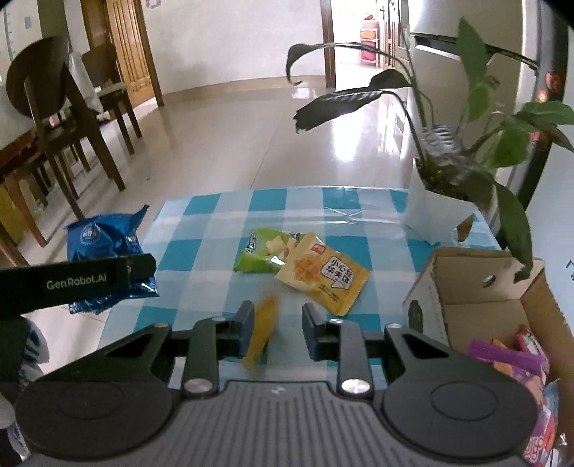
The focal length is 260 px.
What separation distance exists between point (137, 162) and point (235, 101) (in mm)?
1056

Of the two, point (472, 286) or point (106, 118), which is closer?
point (472, 286)

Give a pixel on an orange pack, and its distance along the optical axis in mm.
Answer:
(262, 331), 254 mm

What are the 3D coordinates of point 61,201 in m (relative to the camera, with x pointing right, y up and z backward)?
(-1.283, 0.264, -1.177)

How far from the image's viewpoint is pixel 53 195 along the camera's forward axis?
1.27m

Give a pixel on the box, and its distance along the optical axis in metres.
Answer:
(476, 291), 0.228 metres

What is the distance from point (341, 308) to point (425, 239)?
0.535 ft

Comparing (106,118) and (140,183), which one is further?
(106,118)

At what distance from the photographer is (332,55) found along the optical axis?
6.160 feet

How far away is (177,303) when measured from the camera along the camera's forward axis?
0.964 ft

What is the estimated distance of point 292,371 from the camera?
0.737ft

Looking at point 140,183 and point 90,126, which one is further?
point 140,183

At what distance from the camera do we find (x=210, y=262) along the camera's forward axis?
1.087 feet

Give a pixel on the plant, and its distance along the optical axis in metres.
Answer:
[448,172], 0.265 metres

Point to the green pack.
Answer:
(262, 251)

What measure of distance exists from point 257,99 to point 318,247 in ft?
6.66

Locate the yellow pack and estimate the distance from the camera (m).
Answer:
(323, 277), 0.273 m

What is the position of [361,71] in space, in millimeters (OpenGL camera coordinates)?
(1049, 2182, -2699)

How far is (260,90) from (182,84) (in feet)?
2.84

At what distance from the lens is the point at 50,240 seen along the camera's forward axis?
923 mm

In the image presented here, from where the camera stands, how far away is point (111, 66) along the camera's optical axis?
123.2cm

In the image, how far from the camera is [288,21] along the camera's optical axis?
169.2cm
